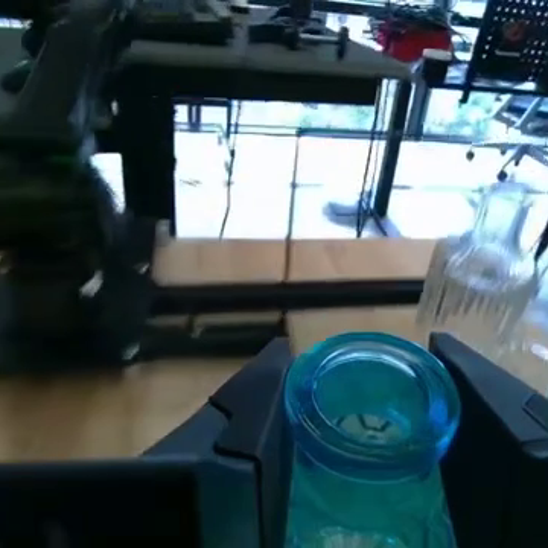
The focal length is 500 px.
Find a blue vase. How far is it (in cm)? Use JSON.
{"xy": [370, 393], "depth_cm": 8.6}
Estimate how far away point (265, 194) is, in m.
2.575
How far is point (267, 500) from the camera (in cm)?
7.4
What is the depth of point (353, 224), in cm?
243.5
